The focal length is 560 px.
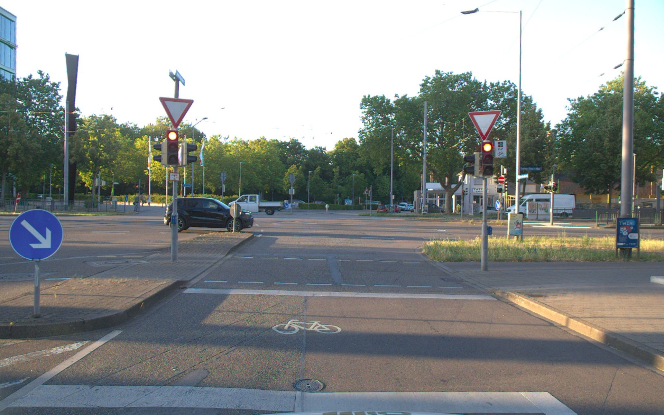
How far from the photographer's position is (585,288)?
406 inches

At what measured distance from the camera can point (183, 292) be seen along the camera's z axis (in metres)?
9.70

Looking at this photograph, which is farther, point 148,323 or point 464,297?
point 464,297

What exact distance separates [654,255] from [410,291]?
35.3 ft

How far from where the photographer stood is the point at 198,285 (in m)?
10.6

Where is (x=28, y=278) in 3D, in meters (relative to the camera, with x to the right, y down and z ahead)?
(-6.20, 1.43, 11.20)

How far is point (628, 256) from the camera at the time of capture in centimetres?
1683

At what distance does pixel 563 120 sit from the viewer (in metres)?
70.4

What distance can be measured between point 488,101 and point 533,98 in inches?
339

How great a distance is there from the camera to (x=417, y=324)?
24.6ft

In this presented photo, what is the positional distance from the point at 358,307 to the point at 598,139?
58680mm

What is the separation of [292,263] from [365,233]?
43.6ft

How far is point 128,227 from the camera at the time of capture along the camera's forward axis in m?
27.3

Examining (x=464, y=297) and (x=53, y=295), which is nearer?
(x=53, y=295)

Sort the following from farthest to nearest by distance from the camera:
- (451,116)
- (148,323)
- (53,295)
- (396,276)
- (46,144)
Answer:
(46,144)
(451,116)
(396,276)
(53,295)
(148,323)

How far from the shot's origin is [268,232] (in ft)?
88.3

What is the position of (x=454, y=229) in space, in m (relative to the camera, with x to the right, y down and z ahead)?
(6.57, 1.35, 31.22)

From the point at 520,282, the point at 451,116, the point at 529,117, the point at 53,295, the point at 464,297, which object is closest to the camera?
the point at 53,295

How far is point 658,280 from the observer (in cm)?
1151

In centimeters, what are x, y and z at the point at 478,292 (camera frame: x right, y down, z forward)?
(271, 162, 1075)

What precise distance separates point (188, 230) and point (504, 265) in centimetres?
1634

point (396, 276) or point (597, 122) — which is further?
point (597, 122)

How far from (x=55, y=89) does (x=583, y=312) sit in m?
75.9
